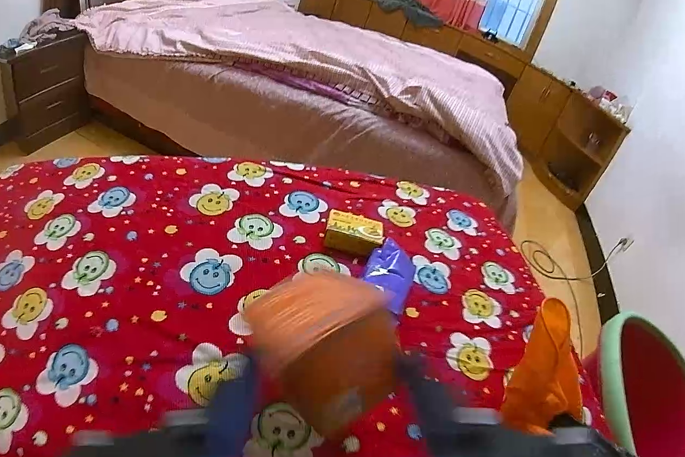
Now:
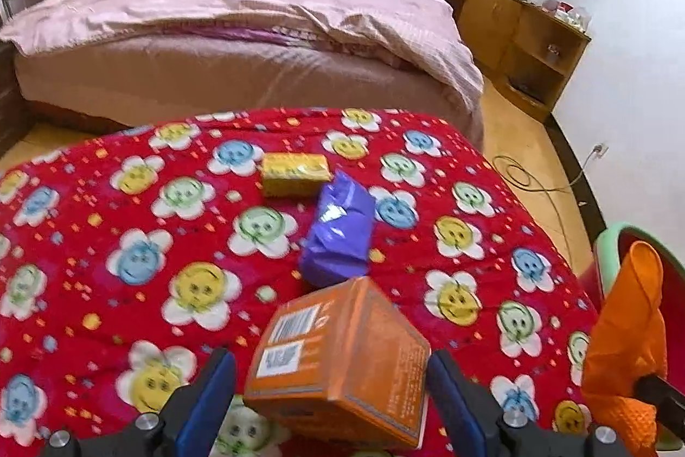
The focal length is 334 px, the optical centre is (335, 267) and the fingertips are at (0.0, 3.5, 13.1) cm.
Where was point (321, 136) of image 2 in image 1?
[377, 202]
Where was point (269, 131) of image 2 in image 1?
[334, 188]
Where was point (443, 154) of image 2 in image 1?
[479, 235]
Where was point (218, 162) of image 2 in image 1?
[288, 207]
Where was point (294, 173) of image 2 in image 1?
[354, 232]
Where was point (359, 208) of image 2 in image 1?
[399, 271]
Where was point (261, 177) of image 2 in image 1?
[325, 229]
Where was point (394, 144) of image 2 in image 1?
[438, 219]
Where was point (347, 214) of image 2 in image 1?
[388, 274]
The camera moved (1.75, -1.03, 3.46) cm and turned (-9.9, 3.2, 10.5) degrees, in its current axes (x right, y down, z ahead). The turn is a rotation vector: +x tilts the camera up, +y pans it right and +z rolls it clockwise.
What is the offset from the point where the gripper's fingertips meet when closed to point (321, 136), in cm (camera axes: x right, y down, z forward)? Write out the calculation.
Same point in image 1: (377, 202)
Lens distortion: too large to triangulate
Depth ≈ 25.7 cm
Right of the camera ≈ -1.2 cm
Down from the camera ≈ -10.6 cm
From the fingertips = (right, down, depth) - fingertips = (-1.2, -10.6, 25.7) - (0.0, 3.5, 13.1) = (-1.2, -14.1, 12.6) cm
Would closing now pinch that exact spot? no
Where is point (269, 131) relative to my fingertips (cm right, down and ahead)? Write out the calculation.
Same point in image 1: (334, 188)
Lens distortion: too large to triangulate
Depth ≈ 25.0 cm
Right of the camera ≈ -5.3 cm
Down from the camera ≈ -11.0 cm
From the fingertips = (right, down, depth) - fingertips = (-5.3, -11.0, 25.0) - (0.0, 3.5, 13.1) = (-5.3, -14.5, 11.9) cm
Would closing now pinch that exact spot? no
